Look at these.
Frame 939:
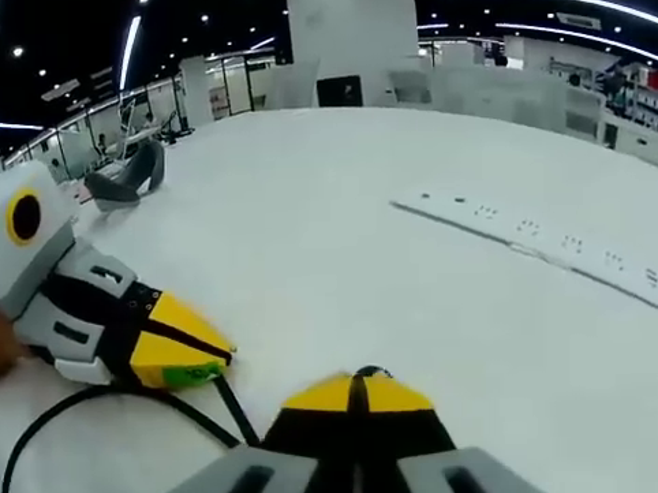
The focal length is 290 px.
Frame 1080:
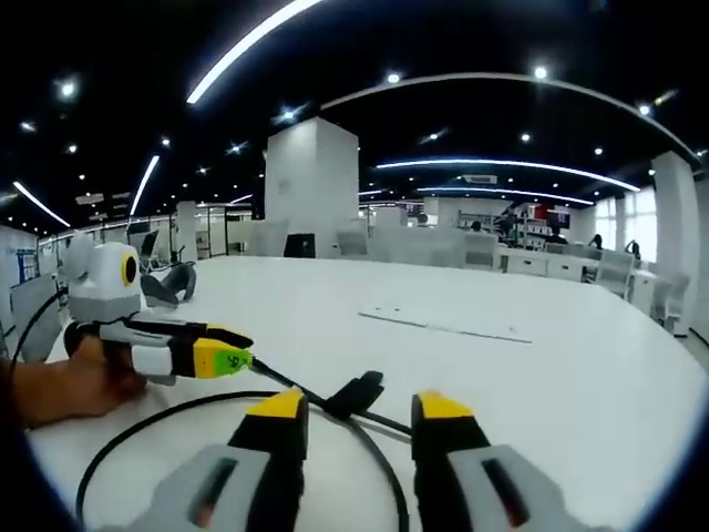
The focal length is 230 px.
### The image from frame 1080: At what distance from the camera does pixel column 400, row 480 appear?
10.4 cm

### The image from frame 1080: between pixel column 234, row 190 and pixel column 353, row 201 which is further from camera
pixel column 234, row 190

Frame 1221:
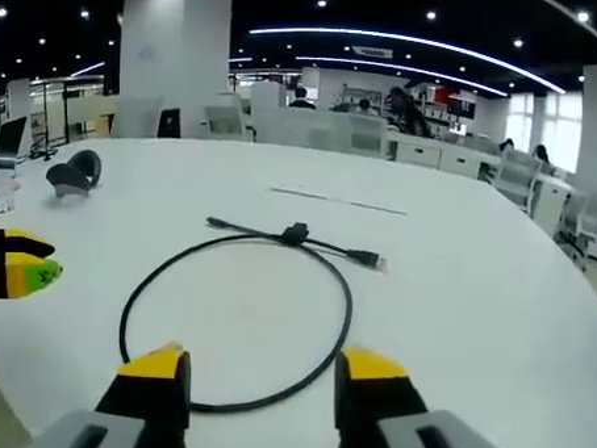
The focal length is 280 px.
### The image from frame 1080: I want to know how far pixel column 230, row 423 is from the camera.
14.4 cm

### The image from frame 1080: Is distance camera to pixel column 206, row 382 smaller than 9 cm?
no

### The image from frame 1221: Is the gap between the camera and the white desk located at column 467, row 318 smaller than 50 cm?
yes

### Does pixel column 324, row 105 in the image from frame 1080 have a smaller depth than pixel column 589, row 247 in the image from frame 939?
no

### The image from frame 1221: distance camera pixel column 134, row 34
225.3 cm

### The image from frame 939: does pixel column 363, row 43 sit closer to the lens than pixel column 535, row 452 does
no

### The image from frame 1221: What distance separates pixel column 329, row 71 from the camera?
523.4 cm

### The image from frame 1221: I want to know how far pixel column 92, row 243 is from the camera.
31.4 cm

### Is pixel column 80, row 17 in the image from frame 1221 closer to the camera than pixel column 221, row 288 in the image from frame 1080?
no

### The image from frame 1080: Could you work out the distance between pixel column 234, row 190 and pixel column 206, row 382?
637.1 cm

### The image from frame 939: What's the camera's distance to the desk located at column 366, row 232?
23.4 cm

